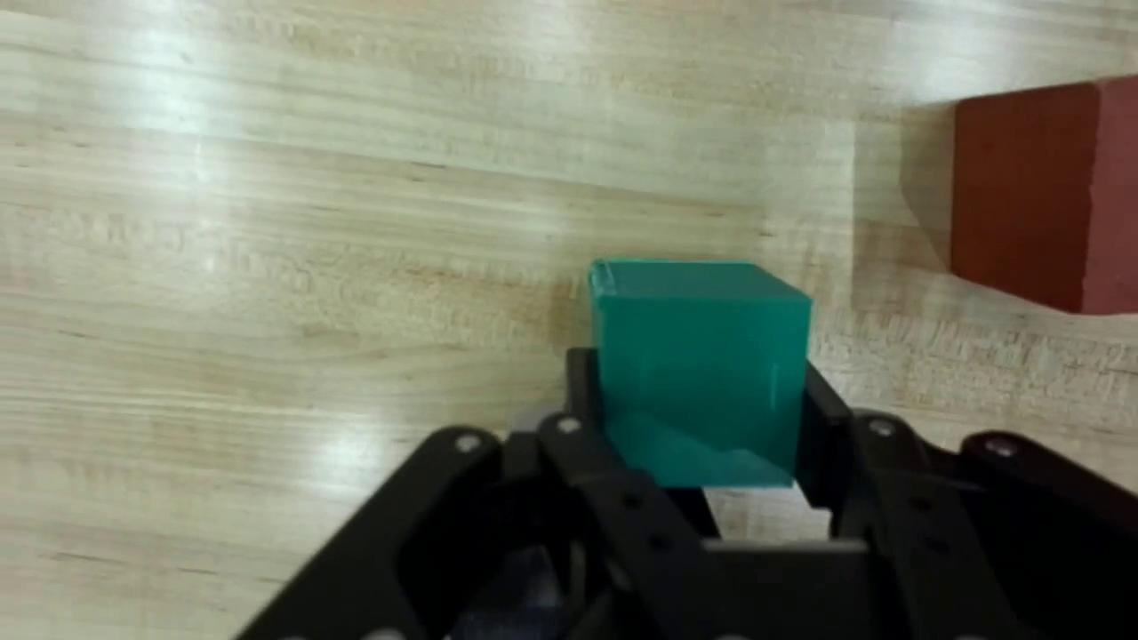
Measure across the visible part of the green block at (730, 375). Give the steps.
Actual span ≈ 4.5 cm
Endpoints: (599, 372), (804, 377)
Apparent span = sqrt((804 - 599)^2 + (377 - 372)^2) = 205 px
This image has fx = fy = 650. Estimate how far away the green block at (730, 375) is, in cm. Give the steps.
Depth = focal length * actual span / apparent span = 650 * 4.5 / 205 = 14.3 cm
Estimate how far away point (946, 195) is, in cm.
18.4
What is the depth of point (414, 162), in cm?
18.6
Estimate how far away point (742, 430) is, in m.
0.145
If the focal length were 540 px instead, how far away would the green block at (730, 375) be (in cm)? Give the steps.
Depth = focal length * actual span / apparent span = 540 * 4.5 / 205 = 11.9 cm
